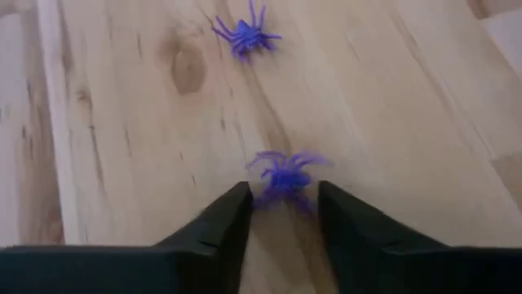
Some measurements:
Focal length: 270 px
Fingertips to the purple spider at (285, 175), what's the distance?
0.4 in
